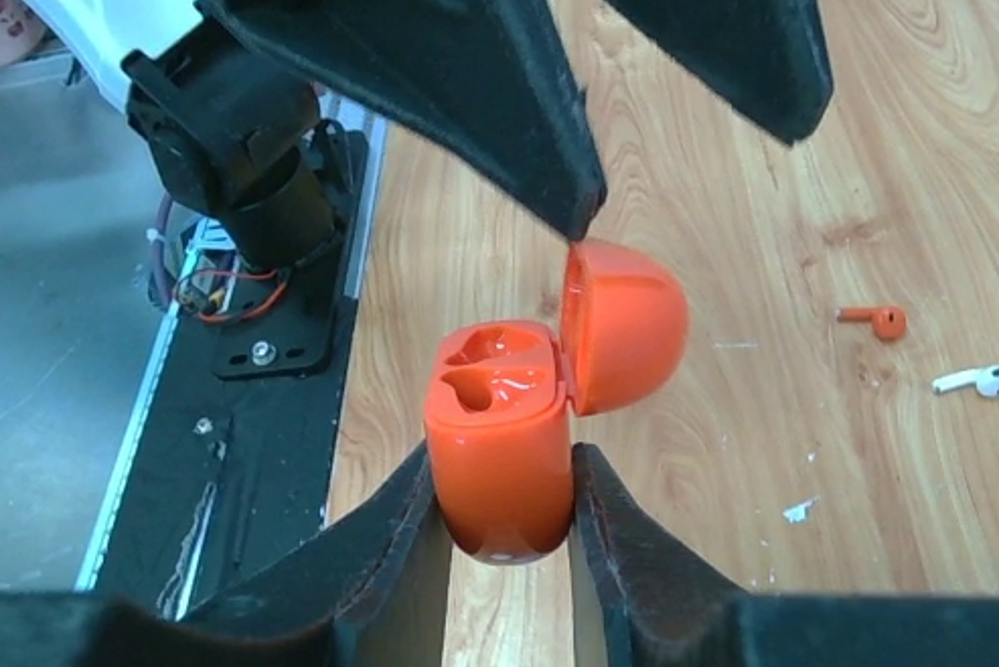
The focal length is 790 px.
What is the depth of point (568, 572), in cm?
35.4
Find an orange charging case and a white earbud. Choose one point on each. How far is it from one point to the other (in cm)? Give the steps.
Orange charging case: at (505, 378), depth ≈ 11.7 cm
White earbud: at (991, 382), depth ≈ 35.5 cm
Offset across the image ≈ 20.8 cm
Depth offset = 35.5 − 11.7 = 23.8 cm
Straight-line distance = √(offset across the image² + depth offset²) = √(20.8² + 23.8²) = 31.6 cm
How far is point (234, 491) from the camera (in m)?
0.41
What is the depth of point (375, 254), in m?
0.49
